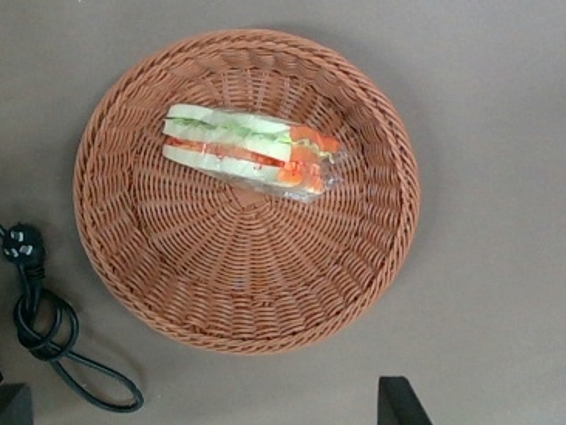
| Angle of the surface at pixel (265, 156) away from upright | 55 deg |
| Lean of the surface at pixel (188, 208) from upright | 88 deg |
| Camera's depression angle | 70 deg |
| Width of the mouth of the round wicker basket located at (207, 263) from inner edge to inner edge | 10.7 inches |
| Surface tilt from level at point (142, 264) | 54 deg |
